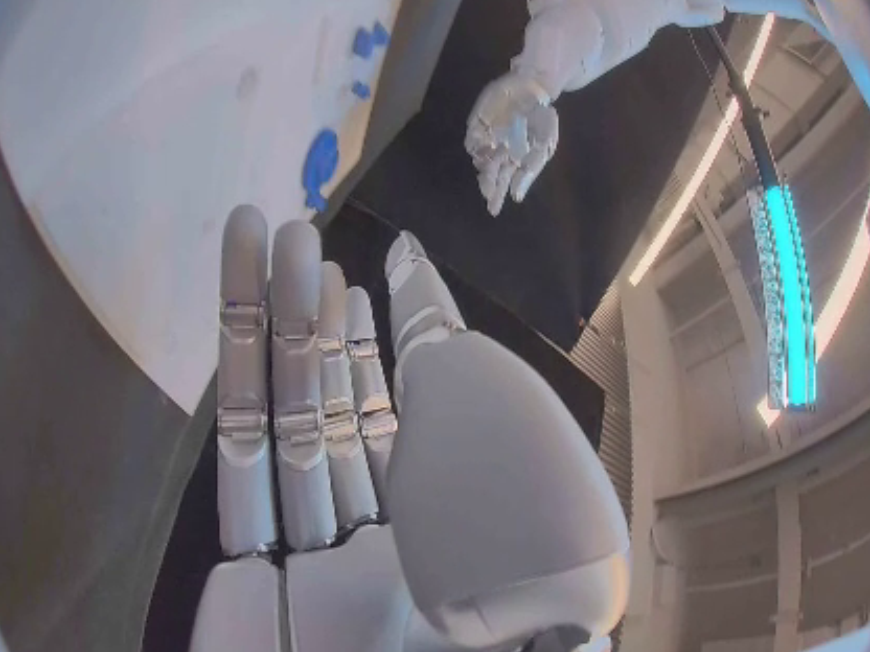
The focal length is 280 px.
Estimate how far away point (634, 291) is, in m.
2.04
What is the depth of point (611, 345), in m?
1.66
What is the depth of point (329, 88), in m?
0.22
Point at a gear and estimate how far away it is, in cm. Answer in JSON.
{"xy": [318, 170], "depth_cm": 26.5}
